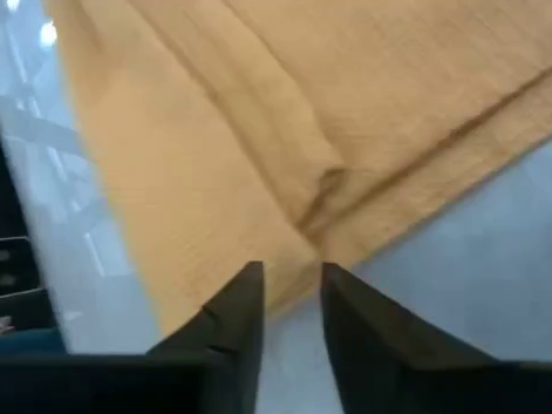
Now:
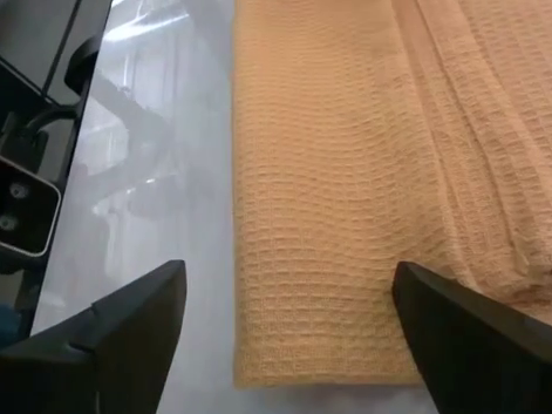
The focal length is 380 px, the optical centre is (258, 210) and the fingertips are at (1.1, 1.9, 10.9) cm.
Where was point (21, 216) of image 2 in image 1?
[12, 271]
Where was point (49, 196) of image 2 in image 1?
[22, 246]
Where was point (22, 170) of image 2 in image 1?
out of view
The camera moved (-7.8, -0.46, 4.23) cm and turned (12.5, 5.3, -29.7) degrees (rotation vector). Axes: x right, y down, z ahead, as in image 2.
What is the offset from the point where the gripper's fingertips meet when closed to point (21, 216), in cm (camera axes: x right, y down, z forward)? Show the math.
In image 1: (12, 271)
Lens distortion: small
Without the rotation = (12, 271) rotated by (-12.5, -5.3, 29.7) degrees = (-66, 208)
Shift in x = -66 - 21 = -87 px
Pixels from centre = -66 - 258 = -324 px
Depth = (focal length * move right - pixels from centre * move ahead) / shift = (380 * (-7.8) - (-324) * 4.23) / (-87) = (-2964 - (-1370.52)) / (-87) = -1593.48 / (-87) = 18.3 cm
Right of the camera = (x - centre x) * depth / focal length = (21 - 258) * 18.3 / 380 = -11.4 cm
Down from the camera = (y - centre y) * depth / focal length = (216 - 210) * 18.3 / 380 = 0.3 cm
From the fingertips = (right, down, depth) - fingertips = (-11.4, 0.3, 18.3) - (1.1, 1.9, 10.9) = (-12.5, -1.6, 7.4) cm
Is that point where the fingertips would close? no
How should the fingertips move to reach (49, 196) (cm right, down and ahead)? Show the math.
In image 1: (22, 246)
Lens distortion: small
Without the rotation = (22, 246) rotated by (-12.5, -5.3, 29.7) degrees = (-38, 191)
Shift in x = -38 - 49 = -87 px
Pixels from centre = -38 - 258 = -296 px
Depth = (focal length * move right - pixels from centre * move ahead) / shift = (380 * (-7.8) - (-296) * 4.23) / (-87) = (-2964 - (-1252.08)) / (-87) = -1711.92 / (-87) = 19.7 cm
Right of the camera = (x - centre x) * depth / focal length = (49 - 258) * 19.7 / 380 = -10.8 cm
Down from the camera = (y - centre y) * depth / focal length = (196 - 210) * 19.7 / 380 = -0.7 cm
From the fingertips = (right, down, depth) - fingertips = (-10.8, -0.7, 19.7) - (1.1, 1.9, 10.9) = (-11.9, -2.6, 8.8) cm
Is that point where the fingertips would close? no
